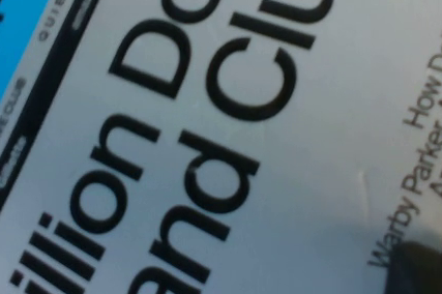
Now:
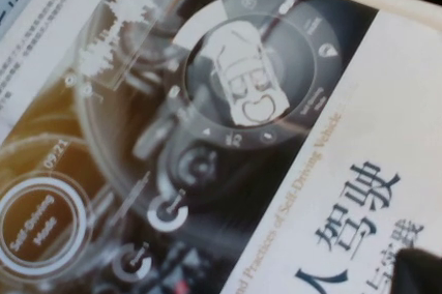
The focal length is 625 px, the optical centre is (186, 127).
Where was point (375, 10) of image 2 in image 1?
out of view
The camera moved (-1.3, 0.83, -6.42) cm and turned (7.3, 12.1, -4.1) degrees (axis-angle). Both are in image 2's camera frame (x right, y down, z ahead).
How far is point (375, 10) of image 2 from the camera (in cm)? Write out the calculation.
In image 1: out of view, so can't triangulate
Estimated depth ≈ 23.9 cm
